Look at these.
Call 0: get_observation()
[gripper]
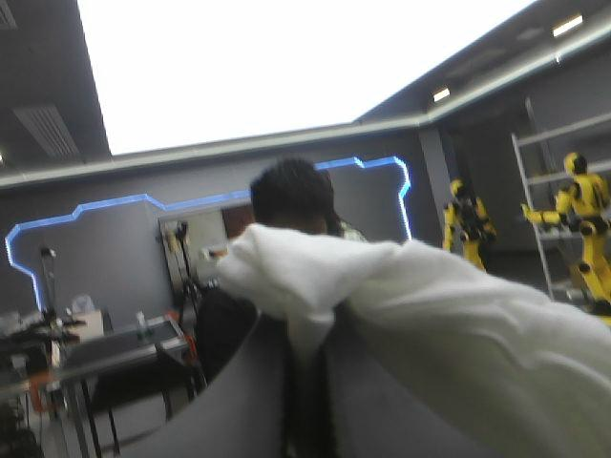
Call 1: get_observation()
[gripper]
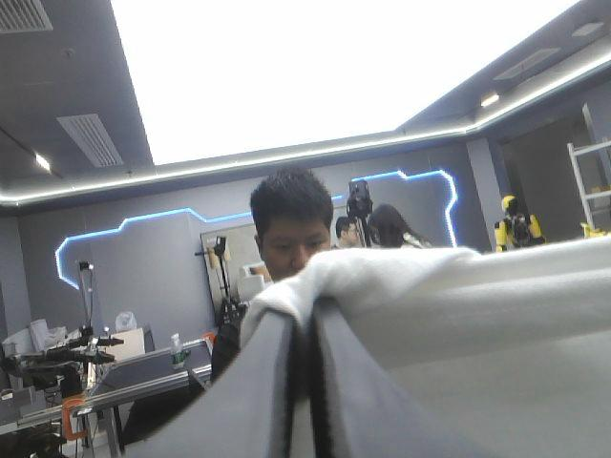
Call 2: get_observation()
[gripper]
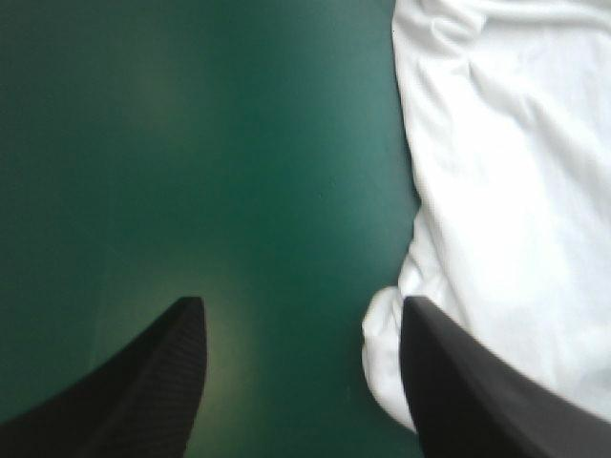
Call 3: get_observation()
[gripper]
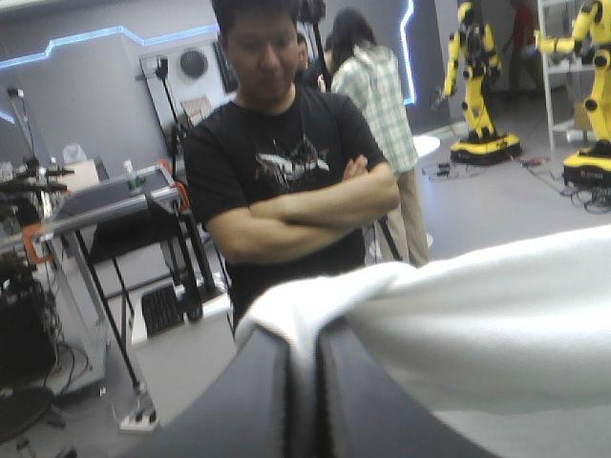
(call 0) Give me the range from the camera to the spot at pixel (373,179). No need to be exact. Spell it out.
six hundred twelve centimetres

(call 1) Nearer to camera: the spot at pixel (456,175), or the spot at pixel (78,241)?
the spot at pixel (78,241)

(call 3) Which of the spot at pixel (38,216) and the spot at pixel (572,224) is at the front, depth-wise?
the spot at pixel (38,216)

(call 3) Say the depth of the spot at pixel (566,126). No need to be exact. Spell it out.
four hundred fifty-eight centimetres

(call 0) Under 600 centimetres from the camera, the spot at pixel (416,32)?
yes

